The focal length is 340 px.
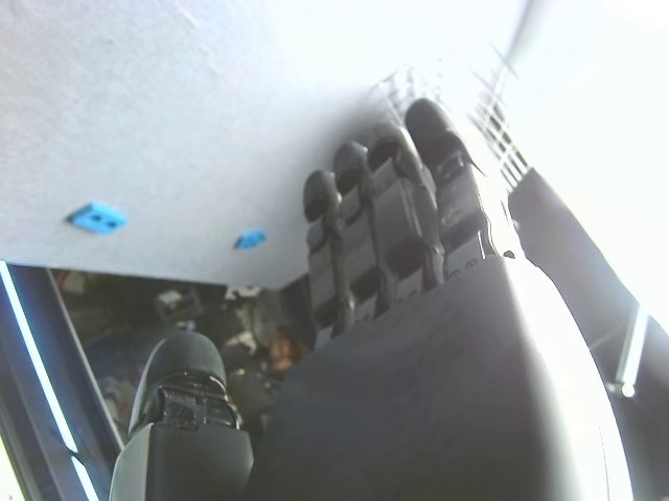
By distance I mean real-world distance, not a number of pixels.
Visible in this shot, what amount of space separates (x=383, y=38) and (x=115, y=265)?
40.4 cm

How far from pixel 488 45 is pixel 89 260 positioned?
1.811 ft

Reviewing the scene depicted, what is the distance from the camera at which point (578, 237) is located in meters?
0.67

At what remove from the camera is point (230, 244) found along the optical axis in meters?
0.55

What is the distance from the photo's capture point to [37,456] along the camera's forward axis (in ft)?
1.40

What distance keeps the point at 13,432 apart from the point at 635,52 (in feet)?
2.90

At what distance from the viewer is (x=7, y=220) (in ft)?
0.91

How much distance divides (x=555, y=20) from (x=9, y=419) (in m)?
0.84

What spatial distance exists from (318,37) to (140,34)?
0.451 feet

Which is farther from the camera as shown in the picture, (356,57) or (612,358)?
(612,358)

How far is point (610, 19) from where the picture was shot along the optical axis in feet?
1.22

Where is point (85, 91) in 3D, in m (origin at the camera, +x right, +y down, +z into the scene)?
(-0.180, -0.116, 0.223)

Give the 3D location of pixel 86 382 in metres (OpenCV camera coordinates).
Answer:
(-0.438, 0.187, 0.548)

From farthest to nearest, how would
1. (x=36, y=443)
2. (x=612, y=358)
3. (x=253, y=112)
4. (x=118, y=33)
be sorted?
(x=612, y=358) → (x=36, y=443) → (x=253, y=112) → (x=118, y=33)

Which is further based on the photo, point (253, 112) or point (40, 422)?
point (40, 422)

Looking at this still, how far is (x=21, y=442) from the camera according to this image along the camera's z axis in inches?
16.63

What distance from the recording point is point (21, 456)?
415 millimetres

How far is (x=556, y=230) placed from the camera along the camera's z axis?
697 mm

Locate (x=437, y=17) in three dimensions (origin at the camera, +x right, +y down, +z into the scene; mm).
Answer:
(80, -252, 345)

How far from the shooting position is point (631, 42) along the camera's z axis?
377 mm

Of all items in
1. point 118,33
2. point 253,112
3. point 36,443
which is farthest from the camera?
point 36,443

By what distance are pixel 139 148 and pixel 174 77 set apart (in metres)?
0.07

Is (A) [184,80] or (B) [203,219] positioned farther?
(B) [203,219]
